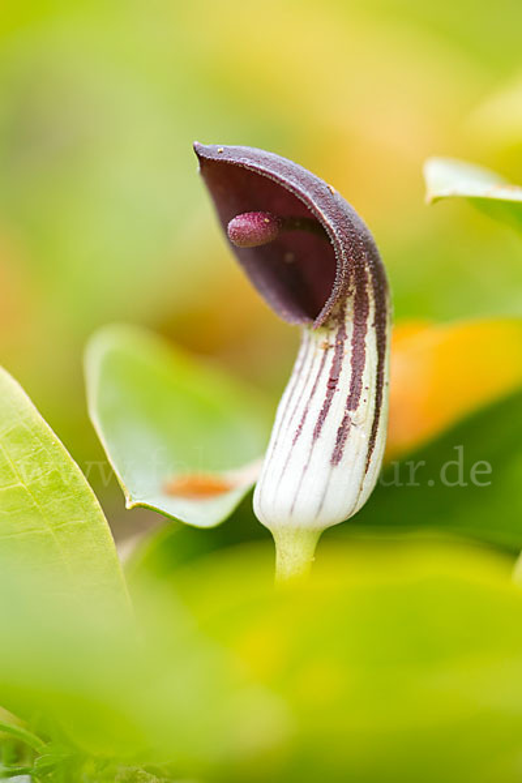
- please estimate depth for the white striped tube
[A] 13.2 centimeters [B] 49.6 centimeters [C] 25.6 centimeters [D] 96.0 centimeters
- A
- How long does the white striped tube measure from end to end?
[A] 1.9 centimeters [B] 15.0 centimeters [C] 7.5 centimeters [D] 3.8 centimeters
- D
- What distance separates the dark purple spathe hood from the camera?
[A] 14.2 centimeters [B] 7.1 centimeters
- A
- wondering how long the dark purple spathe hood is
[A] 8.4 centimeters [B] 2.4 centimeters [C] 4.5 centimeters [D] 1.3 centimeters
- B
